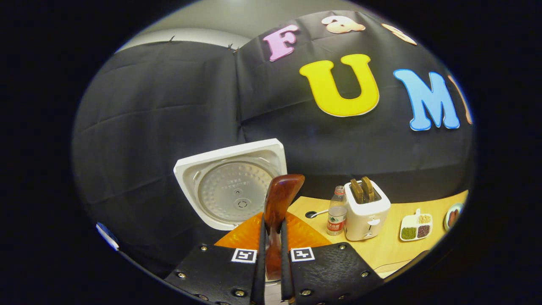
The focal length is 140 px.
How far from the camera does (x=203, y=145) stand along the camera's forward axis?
0.73 metres

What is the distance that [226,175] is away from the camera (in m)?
0.25

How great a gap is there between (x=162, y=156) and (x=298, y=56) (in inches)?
36.62

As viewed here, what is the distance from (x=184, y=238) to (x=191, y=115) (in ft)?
2.90

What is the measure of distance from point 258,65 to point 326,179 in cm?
88.0

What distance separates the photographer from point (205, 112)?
2.406 feet

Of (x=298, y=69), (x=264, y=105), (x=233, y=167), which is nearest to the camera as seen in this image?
(x=233, y=167)

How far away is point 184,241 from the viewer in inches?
22.21

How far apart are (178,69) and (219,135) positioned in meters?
0.63

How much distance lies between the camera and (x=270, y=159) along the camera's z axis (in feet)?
0.90

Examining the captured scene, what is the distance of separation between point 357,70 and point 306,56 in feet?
0.87

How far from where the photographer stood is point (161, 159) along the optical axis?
55.6cm

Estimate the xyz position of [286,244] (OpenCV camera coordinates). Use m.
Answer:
(0.010, 0.073, 0.077)

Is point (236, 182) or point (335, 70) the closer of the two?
point (236, 182)

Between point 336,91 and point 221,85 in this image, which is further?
point 221,85

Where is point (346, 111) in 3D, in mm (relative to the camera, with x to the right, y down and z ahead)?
(300, -200, 469)

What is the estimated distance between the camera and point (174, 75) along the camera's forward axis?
0.54 m

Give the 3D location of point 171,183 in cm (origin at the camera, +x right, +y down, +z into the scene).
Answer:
(-56.2, 18.4, 59.3)

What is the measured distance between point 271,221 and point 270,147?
17.5cm

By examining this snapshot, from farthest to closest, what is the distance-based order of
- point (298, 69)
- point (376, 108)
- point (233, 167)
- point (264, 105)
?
1. point (264, 105)
2. point (298, 69)
3. point (376, 108)
4. point (233, 167)

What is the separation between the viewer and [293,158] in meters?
0.69

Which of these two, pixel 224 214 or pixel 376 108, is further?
pixel 376 108

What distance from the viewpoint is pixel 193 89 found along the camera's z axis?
0.66m
